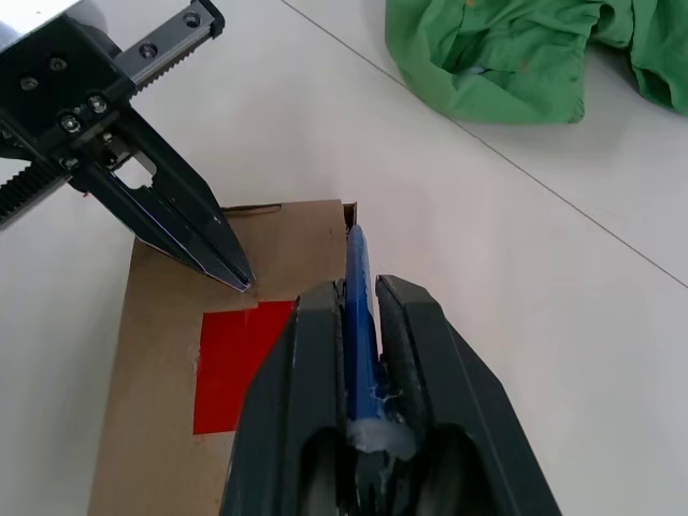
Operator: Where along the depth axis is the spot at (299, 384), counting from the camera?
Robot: Estimated at 0.062 metres.
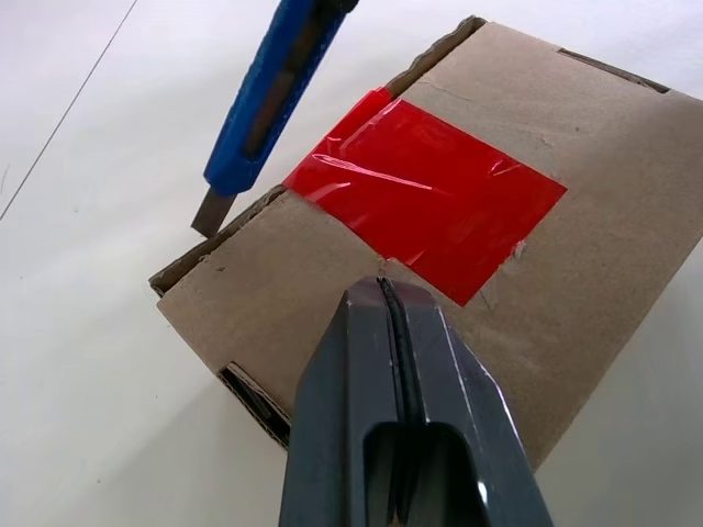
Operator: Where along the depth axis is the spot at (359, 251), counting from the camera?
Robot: Estimated at 0.113 metres.
